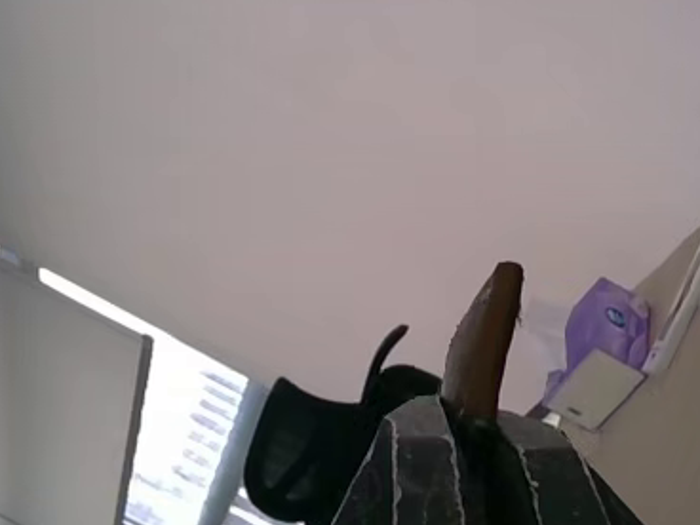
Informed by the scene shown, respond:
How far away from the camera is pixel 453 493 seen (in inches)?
2.60

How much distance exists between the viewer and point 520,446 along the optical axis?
73 mm

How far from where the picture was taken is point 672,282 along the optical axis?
2.378 ft

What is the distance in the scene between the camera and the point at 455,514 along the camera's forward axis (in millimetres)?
63

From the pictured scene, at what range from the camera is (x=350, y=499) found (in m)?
0.071
